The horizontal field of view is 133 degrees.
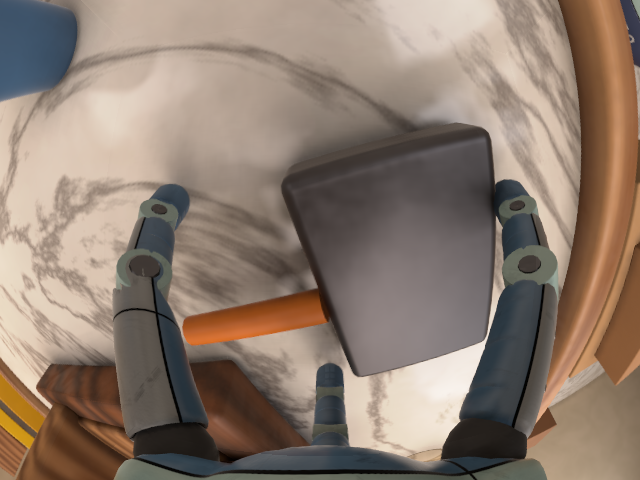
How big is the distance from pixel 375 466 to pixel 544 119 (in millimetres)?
175

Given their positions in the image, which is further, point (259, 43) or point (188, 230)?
point (188, 230)

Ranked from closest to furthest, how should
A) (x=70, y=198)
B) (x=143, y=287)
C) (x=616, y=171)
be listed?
(x=143, y=287), (x=616, y=171), (x=70, y=198)

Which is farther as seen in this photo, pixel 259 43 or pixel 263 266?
pixel 263 266

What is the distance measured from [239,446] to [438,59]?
0.28m

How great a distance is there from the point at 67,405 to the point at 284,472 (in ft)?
1.21

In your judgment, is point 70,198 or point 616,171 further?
point 70,198

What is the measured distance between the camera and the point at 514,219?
8.0 centimetres

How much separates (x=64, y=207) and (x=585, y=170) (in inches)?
13.79

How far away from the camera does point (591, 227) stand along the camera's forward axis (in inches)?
4.78

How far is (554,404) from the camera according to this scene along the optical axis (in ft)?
6.77

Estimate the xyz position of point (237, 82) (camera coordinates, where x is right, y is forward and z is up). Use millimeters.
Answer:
(-37, 107, 71)

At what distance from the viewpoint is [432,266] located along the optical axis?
0.380 feet

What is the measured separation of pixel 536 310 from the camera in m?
0.05

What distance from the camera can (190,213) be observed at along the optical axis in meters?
0.14

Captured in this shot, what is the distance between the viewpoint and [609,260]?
11.8 centimetres

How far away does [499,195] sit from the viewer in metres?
0.10

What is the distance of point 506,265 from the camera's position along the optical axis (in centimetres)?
6.8

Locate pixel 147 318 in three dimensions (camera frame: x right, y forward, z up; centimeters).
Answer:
(-4.2, 5.6, -1.9)

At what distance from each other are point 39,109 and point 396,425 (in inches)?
16.78

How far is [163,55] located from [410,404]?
326 millimetres

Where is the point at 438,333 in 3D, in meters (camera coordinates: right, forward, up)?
(0.065, 0.136, -0.052)

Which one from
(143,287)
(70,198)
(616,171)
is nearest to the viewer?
(143,287)
